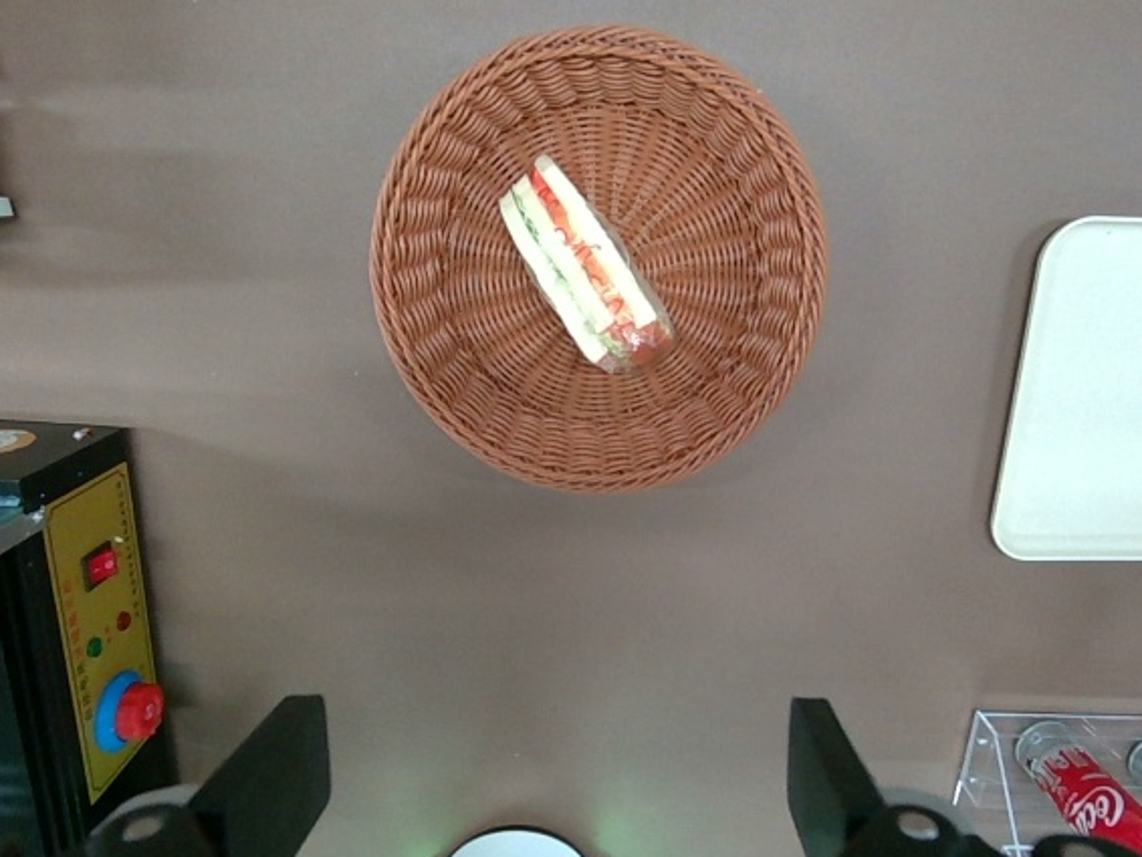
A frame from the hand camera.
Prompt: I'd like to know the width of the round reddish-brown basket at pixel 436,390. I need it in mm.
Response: ~289 millimetres

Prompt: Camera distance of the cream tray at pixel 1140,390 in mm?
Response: ~591 millimetres

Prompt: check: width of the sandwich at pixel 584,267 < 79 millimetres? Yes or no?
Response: yes

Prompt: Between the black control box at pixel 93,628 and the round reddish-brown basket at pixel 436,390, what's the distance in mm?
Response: ~303 millimetres

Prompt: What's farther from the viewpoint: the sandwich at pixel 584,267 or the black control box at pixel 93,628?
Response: the black control box

